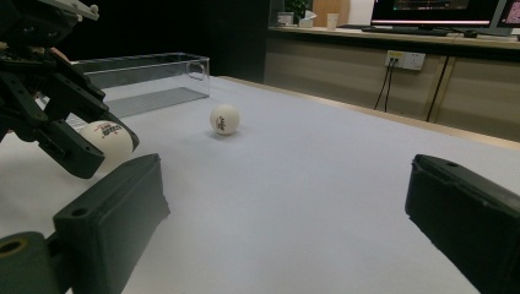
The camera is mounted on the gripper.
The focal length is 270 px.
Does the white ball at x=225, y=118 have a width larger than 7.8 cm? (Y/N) N.
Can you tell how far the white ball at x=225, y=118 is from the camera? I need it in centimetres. 33.6
